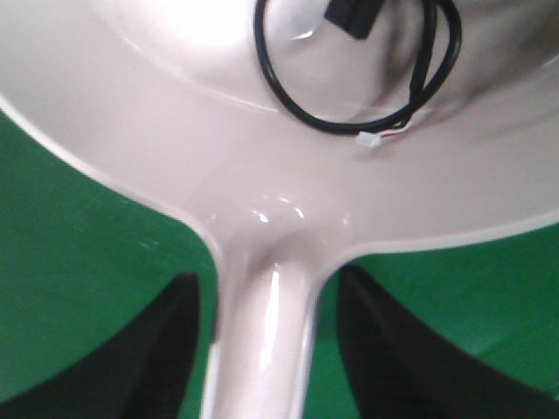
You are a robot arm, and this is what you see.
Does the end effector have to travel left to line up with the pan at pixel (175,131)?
yes
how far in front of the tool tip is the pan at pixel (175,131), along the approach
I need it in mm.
31 millimetres
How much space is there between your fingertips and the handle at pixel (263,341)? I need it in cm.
1.1 centimetres
